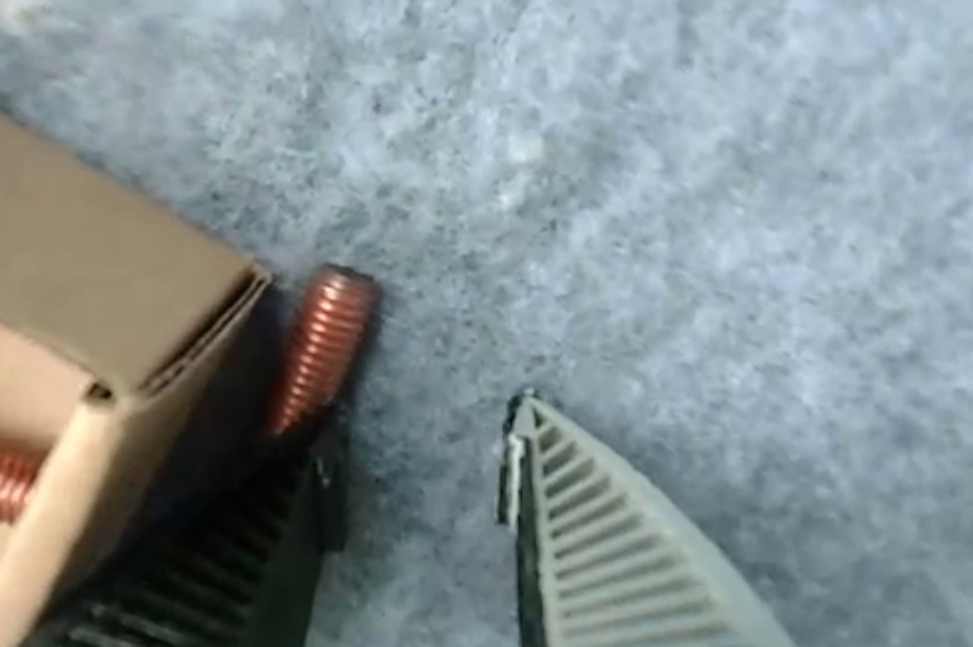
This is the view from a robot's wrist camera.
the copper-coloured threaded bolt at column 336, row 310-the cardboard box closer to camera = the cardboard box
